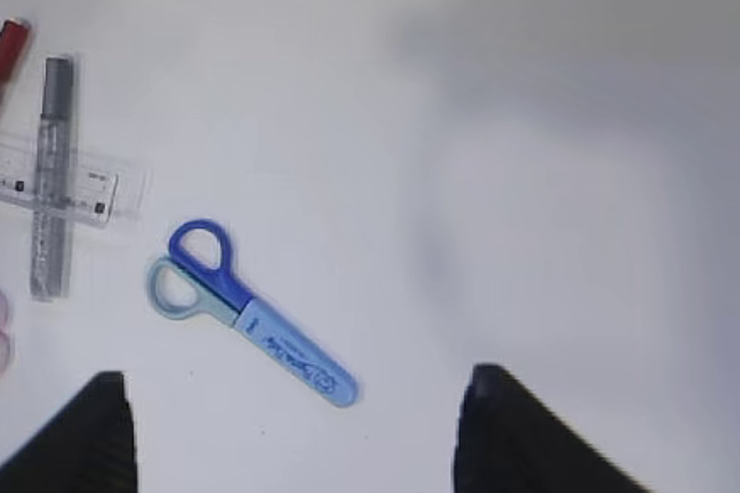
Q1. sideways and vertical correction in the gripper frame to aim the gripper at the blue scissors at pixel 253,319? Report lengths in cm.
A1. 1.4 cm left, 14.1 cm down.

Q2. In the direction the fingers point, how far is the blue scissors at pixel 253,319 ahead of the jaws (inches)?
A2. Approx. 9.9 in.

